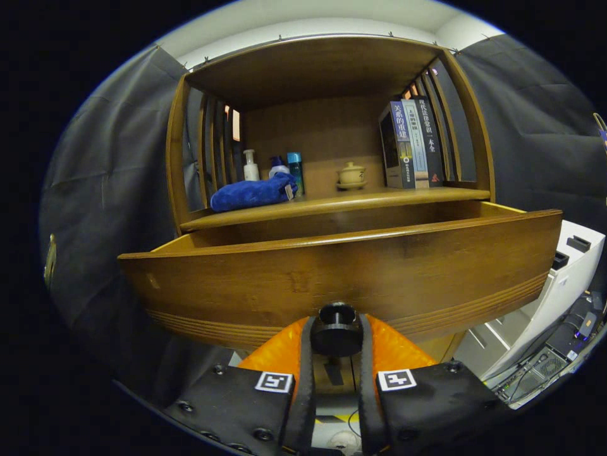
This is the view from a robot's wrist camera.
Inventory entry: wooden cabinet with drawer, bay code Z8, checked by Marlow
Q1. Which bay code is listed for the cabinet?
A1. Z8

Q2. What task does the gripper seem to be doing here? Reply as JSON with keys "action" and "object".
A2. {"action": "opening or closing", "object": "drawer"}

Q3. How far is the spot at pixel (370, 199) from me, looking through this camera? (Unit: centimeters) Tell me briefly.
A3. Roughly 28.9 cm.

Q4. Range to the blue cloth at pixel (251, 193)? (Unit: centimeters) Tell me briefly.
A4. Depth: 43.9 cm.

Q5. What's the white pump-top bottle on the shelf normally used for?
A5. Dispensing liquid, such as soap or lotion

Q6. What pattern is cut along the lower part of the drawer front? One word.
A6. Grooves

